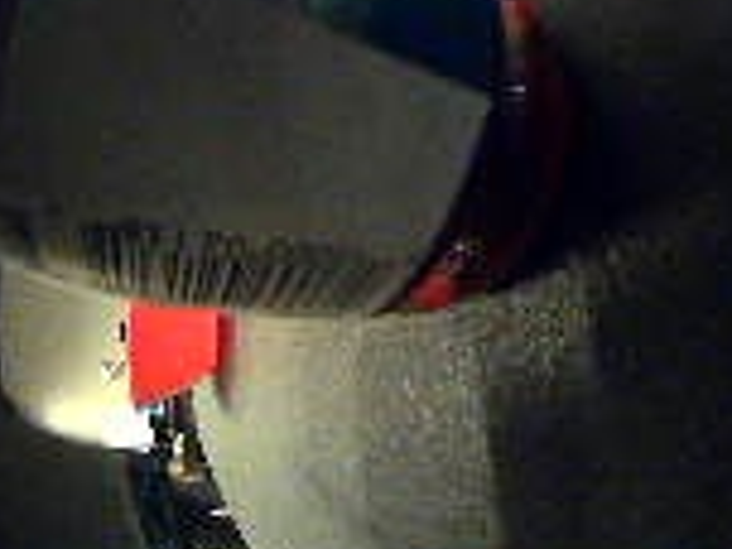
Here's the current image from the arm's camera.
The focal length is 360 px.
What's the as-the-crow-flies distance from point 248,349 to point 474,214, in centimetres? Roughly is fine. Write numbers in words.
twenty centimetres
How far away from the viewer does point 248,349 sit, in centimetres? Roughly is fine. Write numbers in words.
twenty-two centimetres
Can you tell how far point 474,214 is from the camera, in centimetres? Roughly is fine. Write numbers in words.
four centimetres
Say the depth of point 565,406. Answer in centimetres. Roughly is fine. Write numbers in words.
five centimetres
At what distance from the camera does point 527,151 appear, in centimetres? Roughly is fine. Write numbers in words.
four centimetres
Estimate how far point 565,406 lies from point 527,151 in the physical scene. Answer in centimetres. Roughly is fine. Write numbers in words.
four centimetres
